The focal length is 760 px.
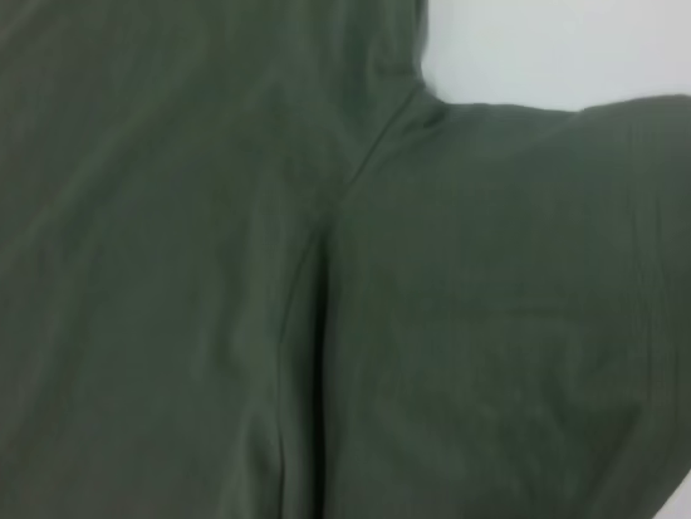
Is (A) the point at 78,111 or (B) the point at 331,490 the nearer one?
(B) the point at 331,490

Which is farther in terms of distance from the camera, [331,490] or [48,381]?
[48,381]

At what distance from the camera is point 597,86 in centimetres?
25.4

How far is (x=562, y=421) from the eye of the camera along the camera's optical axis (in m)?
0.224

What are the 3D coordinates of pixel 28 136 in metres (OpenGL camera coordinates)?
(-0.141, 0.055, -0.341)

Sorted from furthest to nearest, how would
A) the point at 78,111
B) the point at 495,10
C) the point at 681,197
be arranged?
the point at 78,111
the point at 495,10
the point at 681,197

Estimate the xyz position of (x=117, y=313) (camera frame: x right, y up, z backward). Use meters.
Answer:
(-0.085, -0.020, -0.286)

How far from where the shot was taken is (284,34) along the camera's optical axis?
30.3 centimetres

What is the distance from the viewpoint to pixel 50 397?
0.284m

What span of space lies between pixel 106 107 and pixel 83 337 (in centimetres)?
10.2

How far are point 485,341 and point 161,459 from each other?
114mm

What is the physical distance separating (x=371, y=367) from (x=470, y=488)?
48 mm

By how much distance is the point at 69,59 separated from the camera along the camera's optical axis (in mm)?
348

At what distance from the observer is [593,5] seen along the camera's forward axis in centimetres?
26.3

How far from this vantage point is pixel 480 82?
0.268 metres

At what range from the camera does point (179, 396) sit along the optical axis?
10.35 inches

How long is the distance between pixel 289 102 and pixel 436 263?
0.087 m

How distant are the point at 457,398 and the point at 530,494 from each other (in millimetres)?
34

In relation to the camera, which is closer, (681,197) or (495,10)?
(681,197)

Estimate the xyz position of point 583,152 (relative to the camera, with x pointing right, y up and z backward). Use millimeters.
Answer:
(79, 36, -253)

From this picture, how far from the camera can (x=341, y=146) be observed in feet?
0.901

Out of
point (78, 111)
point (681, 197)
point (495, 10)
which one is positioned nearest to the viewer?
point (681, 197)

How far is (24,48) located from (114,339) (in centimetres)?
16.8
